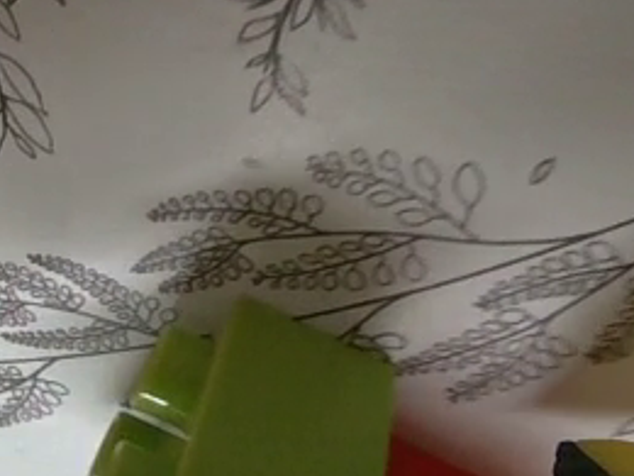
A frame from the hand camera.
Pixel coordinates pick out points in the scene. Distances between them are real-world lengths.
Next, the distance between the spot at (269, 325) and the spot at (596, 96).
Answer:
The distance is about 1.6 inches.
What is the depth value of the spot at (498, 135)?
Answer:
3.5 inches or so.
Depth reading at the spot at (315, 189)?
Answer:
3.7 inches.
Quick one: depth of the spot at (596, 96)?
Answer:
The camera is 3.3 inches from the spot at (596, 96).
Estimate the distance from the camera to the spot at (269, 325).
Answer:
It's roughly 4.0 inches from the lens.
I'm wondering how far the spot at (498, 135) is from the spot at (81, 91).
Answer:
Just about 1.6 inches.
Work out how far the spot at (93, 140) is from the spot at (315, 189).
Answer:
About 0.9 inches apart.
